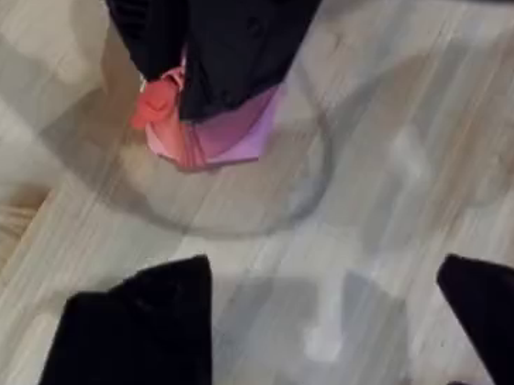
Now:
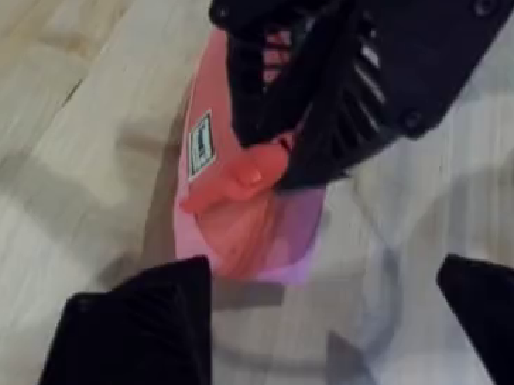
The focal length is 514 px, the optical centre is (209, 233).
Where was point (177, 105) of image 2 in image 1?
out of view
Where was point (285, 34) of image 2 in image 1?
out of view
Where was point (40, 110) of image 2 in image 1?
out of view
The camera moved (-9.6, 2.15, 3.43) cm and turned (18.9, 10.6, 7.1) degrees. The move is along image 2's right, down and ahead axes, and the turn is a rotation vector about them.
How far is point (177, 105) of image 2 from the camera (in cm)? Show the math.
In image 1: out of view, so can't triangulate
Estimated depth: about 37.3 cm
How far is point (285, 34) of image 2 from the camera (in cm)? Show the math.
In image 1: out of view, so can't triangulate
Estimated depth: about 18.2 cm
